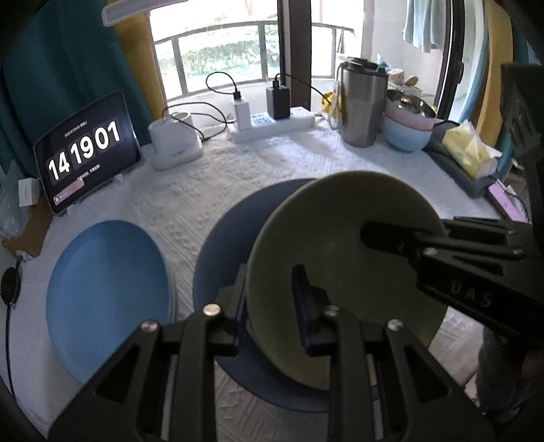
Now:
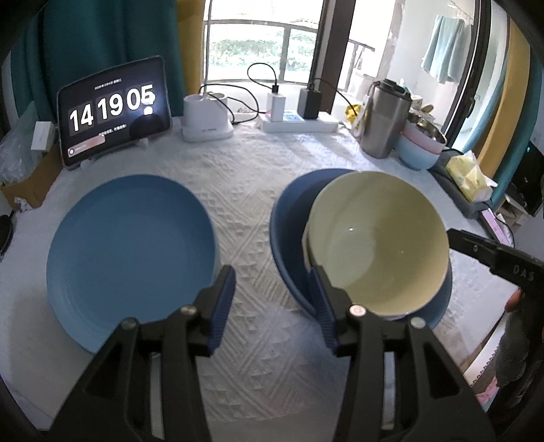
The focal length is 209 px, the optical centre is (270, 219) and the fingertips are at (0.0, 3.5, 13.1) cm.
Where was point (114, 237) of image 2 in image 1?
[95, 283]
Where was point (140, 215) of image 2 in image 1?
[114, 259]
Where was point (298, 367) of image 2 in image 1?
[265, 402]
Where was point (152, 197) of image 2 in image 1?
[120, 241]
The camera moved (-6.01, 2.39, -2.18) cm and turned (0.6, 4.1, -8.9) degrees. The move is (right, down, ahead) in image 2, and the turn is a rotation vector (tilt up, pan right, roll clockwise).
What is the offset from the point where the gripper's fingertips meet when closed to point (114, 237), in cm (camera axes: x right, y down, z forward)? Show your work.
Same point in image 1: (95, 283)
Lens distortion: too large to triangulate
Estimated depth ≈ 18.4 cm
Right of the camera ≈ -17.3 cm
Down from the camera ≈ 2.0 cm
From the fingertips = (right, down, depth) - fingertips = (-17.3, 2.0, 18.4) - (0.0, 3.5, 13.1) = (-17.3, -1.5, 5.3) cm
Would closing now pinch that exact spot? no
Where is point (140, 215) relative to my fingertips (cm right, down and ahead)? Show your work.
Same point in image 1: (114, 259)
Lens distortion: too large to triangulate
Estimated depth ≈ 20.5 cm
Right of the camera ≈ -14.8 cm
Down from the camera ≈ -0.5 cm
From the fingertips = (right, down, depth) - fingertips = (-14.8, -0.5, 20.5) - (0.0, 3.5, 13.1) = (-14.8, -4.0, 7.4) cm
Would closing now pinch that exact spot? no
